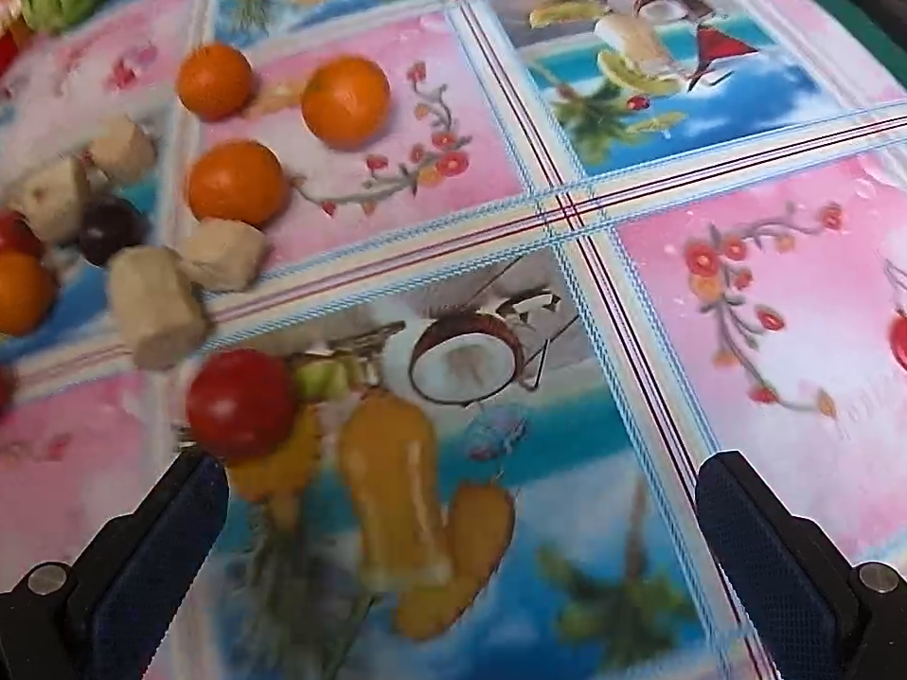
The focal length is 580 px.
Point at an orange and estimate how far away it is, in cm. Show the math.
Pixel: (346, 100)
Edges: (314, 134), (380, 69)
Span in the image = √((380 − 314)² + (134 − 69)²) = 93 px
Actual span ≈ 3.5 cm
Distance = focal length × actual span ÷ span in the image = 580 × 3.5 ÷ 93 = 21.8 cm
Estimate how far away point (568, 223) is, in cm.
19.0
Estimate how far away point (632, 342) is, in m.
0.165
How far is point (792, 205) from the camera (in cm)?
18.1
